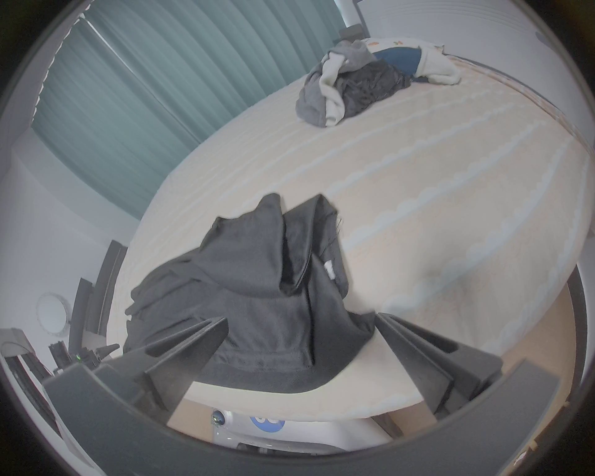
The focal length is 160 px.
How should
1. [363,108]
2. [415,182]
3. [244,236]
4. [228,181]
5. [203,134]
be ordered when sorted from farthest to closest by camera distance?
[203,134]
[228,181]
[363,108]
[244,236]
[415,182]

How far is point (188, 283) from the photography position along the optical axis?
240 mm

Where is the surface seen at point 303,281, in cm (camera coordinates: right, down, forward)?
(0.6, 4.2, 15.4)

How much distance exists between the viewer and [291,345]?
0.425 ft

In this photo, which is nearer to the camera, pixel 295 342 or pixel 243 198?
pixel 295 342

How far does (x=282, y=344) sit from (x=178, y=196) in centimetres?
67.9

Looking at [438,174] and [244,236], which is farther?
[244,236]

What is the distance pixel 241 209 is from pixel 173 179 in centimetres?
96.6

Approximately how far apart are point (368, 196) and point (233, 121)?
108.2 cm

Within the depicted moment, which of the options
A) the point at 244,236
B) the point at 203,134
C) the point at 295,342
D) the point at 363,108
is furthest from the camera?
the point at 203,134

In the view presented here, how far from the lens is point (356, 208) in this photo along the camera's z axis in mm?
176

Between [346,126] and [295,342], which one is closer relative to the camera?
[295,342]

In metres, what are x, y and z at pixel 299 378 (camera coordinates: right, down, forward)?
(0.002, 0.123, 0.114)

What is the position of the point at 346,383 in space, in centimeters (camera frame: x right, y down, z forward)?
(4.1, 12.1, 10.3)

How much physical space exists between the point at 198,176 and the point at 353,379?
70.3cm

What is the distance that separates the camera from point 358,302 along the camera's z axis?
0.428ft

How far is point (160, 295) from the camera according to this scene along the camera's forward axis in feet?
0.863

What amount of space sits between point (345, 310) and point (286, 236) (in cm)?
10.5

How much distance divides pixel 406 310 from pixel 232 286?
176 millimetres

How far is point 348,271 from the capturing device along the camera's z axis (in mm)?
147

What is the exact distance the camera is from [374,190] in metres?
0.175

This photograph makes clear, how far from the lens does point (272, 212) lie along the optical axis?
8.45 inches

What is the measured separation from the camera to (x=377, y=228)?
153 mm
